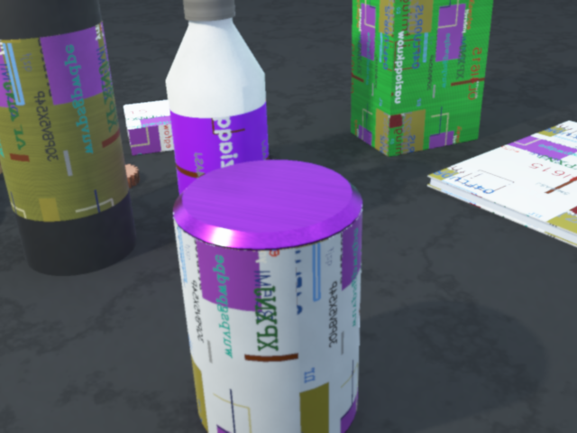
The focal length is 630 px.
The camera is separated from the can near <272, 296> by 23 cm.
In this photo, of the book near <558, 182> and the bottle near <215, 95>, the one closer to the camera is the bottle.
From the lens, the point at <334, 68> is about 85 cm away.
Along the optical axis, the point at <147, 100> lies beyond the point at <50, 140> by 39 cm.
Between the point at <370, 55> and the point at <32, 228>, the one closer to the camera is the point at <32, 228>.
